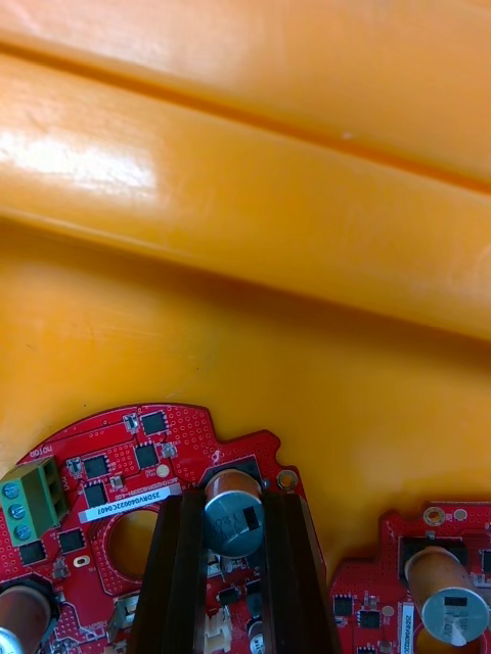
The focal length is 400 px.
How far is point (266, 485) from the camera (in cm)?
11.0
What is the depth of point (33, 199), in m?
0.041
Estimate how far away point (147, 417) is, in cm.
10.6
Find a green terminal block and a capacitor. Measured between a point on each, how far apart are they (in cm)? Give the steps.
Green terminal block: at (36, 498), depth ~ 9.7 cm
Capacitor: at (444, 596), depth ~ 9.8 cm
Gap across the image ~ 10.4 cm
Depth gap = 9.8 - 9.7 = 0.1 cm
Straight-line distance = sqrt(gap across the image**2 + depth gap**2) = sqrt(10.4**2 + 0.1**2) = 10.4 cm
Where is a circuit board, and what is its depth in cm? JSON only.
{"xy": [104, 468], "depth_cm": 10.6}
